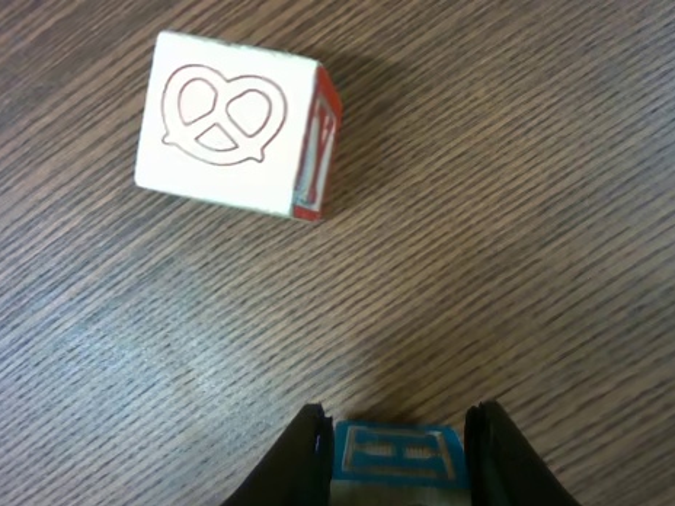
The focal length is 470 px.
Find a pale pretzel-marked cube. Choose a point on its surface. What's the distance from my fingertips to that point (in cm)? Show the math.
Where the fingertips would meet: pixel (397, 430), depth: about 9.5 cm
Pale pretzel-marked cube: pixel (242, 111), depth: about 8.7 cm
Ahead = object depth - fingertip depth = 8.7 - 9.5 = -0.8 cm
Right of the fingertips: about -2.9 cm
Down from the fingertips: about -6.2 cm
Straight-line distance = sqrt(ahead^2 + right^2 + down^2) = sqrt((-0.8)^2 + (-2.9)^2 + (-6.2)^2) = 6.9 cm
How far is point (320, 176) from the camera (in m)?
0.108
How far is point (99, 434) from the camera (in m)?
0.123
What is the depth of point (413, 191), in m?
0.118
